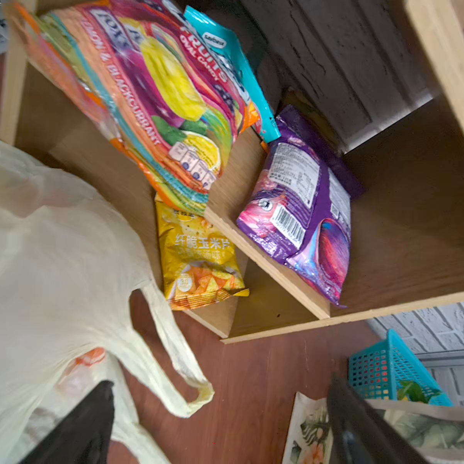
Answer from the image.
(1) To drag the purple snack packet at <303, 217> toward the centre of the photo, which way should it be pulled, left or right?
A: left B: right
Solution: A: left
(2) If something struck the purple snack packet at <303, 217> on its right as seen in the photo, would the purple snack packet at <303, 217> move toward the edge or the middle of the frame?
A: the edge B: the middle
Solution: B: the middle
